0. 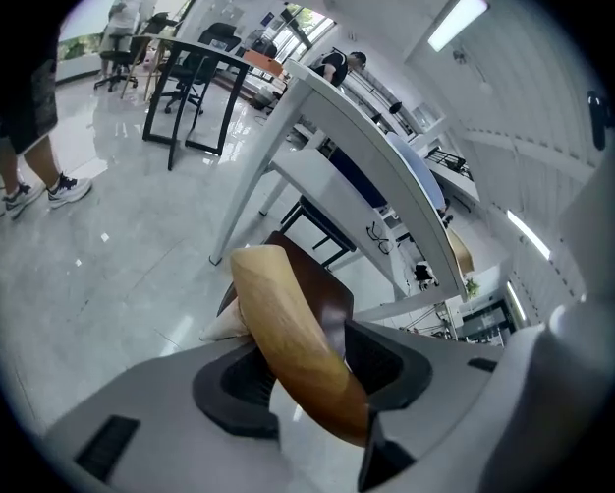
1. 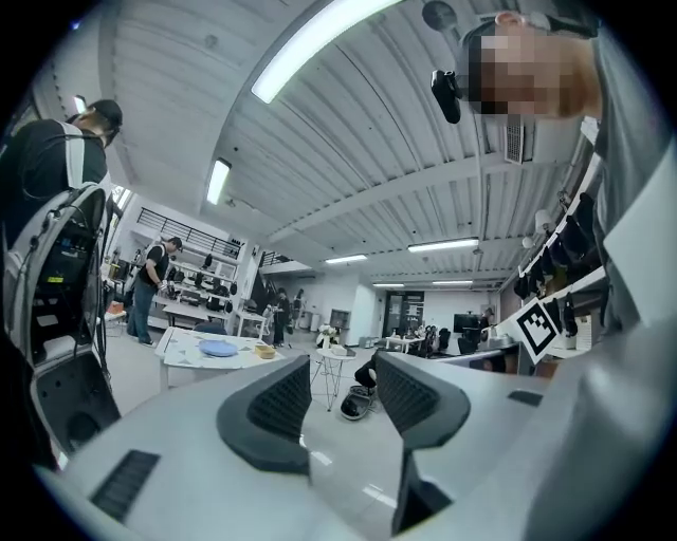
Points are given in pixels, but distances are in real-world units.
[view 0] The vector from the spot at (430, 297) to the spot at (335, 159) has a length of 79.1 centimetres.
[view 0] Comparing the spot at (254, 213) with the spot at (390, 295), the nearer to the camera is the spot at (254, 213).
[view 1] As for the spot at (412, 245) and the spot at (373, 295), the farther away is the spot at (373, 295).
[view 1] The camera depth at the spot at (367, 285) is 581.4 centimetres.
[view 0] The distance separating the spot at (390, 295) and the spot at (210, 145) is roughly 254.3 centimetres.
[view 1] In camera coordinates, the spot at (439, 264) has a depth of 407.3 centimetres.
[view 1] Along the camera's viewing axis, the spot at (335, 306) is 553.8 centimetres out.
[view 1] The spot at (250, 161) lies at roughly 175.6 centimetres from the camera.
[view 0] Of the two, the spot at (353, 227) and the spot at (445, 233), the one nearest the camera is the spot at (445, 233).
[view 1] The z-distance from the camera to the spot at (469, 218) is 208.9 centimetres.
